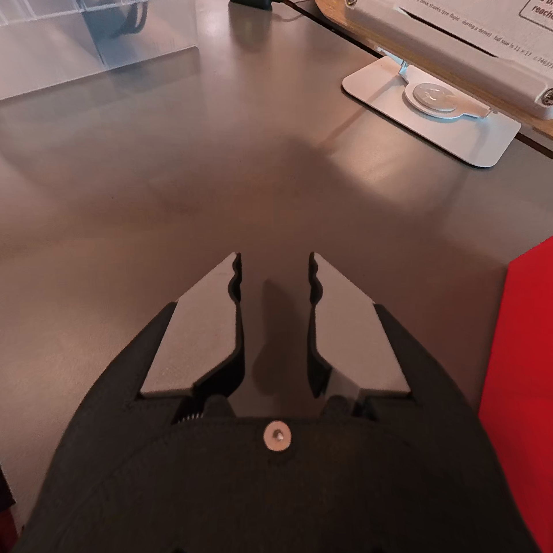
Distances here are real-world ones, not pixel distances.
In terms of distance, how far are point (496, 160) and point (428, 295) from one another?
0.23 m

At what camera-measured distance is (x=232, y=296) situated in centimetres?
9.9

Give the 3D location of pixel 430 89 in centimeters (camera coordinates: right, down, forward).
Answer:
(21.6, -26.2, 32.5)

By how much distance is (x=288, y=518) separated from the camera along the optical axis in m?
0.04

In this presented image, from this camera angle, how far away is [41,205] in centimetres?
18.9

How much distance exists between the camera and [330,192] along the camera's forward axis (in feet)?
0.76

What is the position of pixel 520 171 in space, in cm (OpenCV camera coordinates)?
(29.8, -12.8, 28.4)

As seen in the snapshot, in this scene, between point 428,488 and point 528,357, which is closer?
point 428,488

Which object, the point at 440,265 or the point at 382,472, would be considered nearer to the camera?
the point at 382,472

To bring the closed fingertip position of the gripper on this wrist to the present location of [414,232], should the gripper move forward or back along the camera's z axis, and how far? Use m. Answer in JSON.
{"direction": "forward", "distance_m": 0.069}

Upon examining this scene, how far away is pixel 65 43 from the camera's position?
0.24 metres

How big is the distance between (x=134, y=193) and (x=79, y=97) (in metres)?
0.16

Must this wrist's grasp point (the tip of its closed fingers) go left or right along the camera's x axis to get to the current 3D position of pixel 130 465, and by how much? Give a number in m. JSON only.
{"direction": "left", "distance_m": 0.028}

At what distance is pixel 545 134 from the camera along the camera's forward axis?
199 millimetres

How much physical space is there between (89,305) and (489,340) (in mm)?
297

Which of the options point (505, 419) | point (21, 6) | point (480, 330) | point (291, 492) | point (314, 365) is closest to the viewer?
point (291, 492)

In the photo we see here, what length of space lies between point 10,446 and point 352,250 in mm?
251

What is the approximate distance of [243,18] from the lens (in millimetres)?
385

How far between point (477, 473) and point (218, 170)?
9.90 inches

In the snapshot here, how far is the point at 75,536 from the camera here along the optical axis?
0.04 metres

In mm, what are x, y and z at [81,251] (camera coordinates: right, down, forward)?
(-148, -19, 176)

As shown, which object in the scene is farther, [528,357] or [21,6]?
[21,6]

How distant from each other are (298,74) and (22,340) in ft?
1.37

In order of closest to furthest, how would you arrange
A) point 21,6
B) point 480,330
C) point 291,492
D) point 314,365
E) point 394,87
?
point 291,492 < point 314,365 < point 480,330 < point 21,6 < point 394,87

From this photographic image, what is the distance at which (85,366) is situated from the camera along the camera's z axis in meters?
0.14

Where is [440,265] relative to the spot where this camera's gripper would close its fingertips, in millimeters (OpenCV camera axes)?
(147, 4, 55)

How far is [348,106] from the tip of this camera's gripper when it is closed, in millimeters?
276
